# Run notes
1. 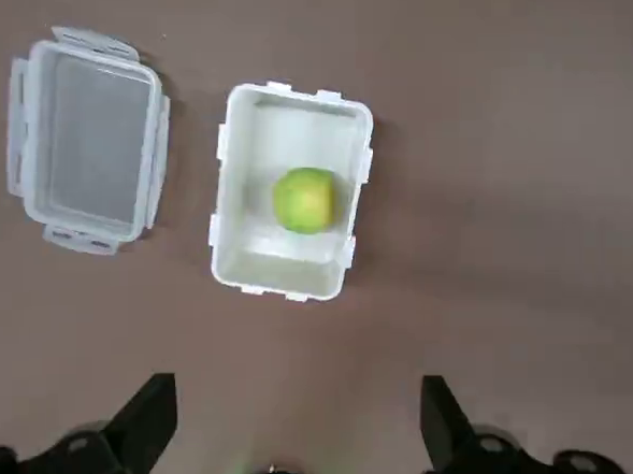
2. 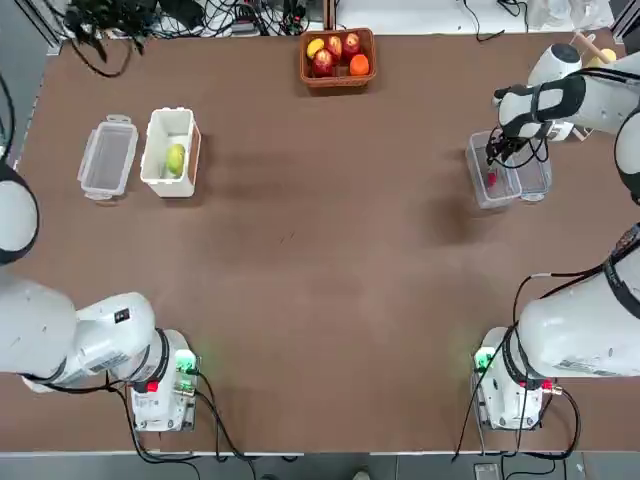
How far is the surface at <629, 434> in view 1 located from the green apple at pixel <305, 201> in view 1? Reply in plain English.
A straight line from the surface at <629, 434> in view 1 to the green apple at pixel <305, 201> in view 1 would be 0.632m long.
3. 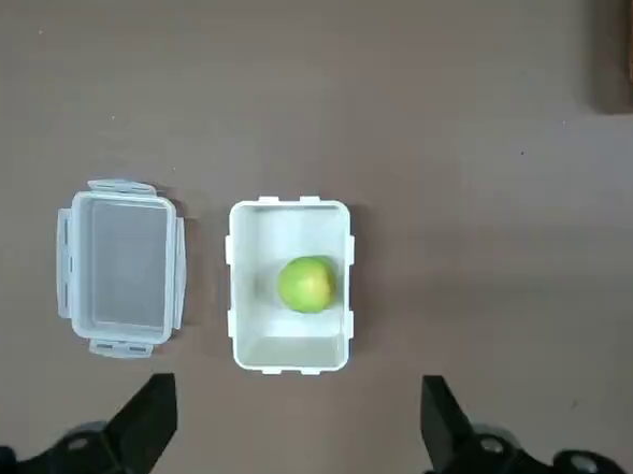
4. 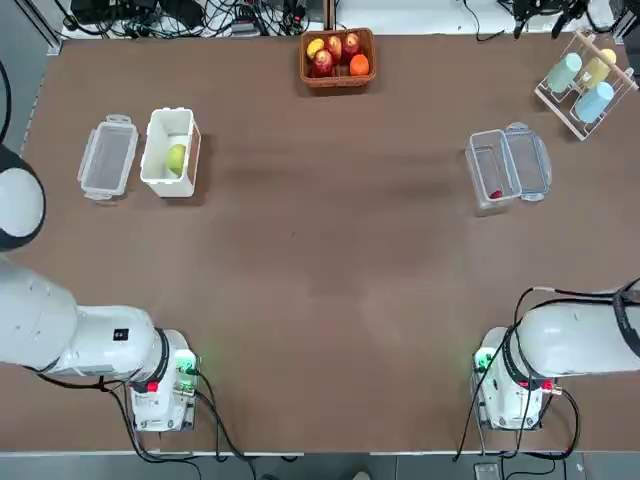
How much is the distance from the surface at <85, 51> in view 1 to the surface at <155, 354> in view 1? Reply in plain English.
The direct distance between the surface at <85, 51> in view 1 and the surface at <155, 354> in view 1 works out to 0.414m.
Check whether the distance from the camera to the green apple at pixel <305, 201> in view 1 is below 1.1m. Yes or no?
Yes.
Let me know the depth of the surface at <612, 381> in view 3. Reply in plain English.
The surface at <612, 381> in view 3 is at a depth of 0.625m.
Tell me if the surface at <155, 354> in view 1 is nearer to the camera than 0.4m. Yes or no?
No.
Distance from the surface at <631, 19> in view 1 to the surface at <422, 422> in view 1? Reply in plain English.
The distance of the surface at <422, 422> in view 1 from the surface at <631, 19> in view 1 is about 0.591m.
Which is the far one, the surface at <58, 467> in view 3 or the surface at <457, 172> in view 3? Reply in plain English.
Comparing the surface at <457, 172> in view 3 and the surface at <58, 467> in view 3, the more distant object is the surface at <457, 172> in view 3.
